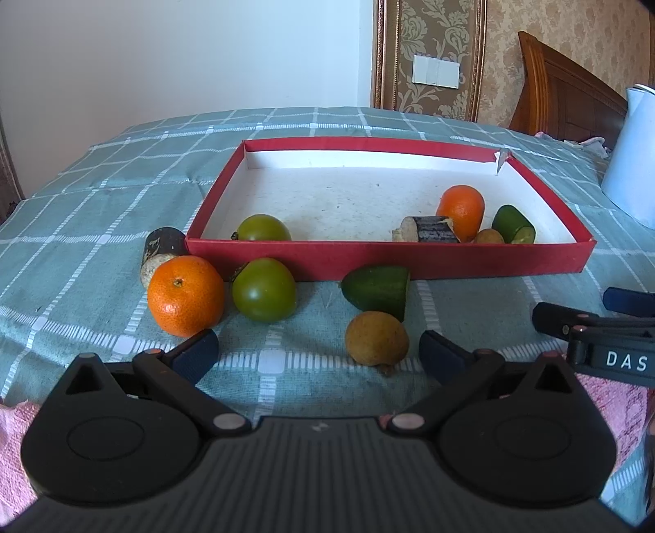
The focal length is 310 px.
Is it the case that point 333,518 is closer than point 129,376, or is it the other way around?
point 333,518

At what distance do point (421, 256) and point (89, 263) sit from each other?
0.245 meters

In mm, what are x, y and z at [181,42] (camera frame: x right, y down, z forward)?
(-361, -566, 589)

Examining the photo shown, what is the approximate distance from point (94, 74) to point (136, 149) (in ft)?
1.556

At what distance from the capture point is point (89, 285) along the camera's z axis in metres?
0.176

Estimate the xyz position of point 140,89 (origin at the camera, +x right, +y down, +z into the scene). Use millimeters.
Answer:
(-484, -460, 630)

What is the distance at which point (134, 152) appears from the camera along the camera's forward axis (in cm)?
40.0

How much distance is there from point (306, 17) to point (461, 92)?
0.514 metres

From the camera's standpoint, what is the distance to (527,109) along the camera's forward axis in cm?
80.2

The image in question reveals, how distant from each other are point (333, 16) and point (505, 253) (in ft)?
2.677

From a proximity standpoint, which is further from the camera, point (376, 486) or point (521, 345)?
point (521, 345)

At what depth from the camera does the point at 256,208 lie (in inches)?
9.76

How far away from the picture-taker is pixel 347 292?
15.9cm

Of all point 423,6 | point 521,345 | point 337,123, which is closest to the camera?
point 521,345

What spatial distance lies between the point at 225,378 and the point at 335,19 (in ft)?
2.904

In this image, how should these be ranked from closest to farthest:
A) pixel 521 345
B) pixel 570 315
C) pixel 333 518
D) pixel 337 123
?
1. pixel 333 518
2. pixel 570 315
3. pixel 521 345
4. pixel 337 123

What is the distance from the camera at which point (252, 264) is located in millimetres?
152

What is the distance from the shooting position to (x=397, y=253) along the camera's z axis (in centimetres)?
16.5

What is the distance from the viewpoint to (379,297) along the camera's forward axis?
0.487 feet

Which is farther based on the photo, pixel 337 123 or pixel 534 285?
pixel 337 123

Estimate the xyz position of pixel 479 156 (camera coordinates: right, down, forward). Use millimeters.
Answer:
(190, -121, 309)

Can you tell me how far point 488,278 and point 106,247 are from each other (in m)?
0.297

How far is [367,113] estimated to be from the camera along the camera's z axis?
537 mm
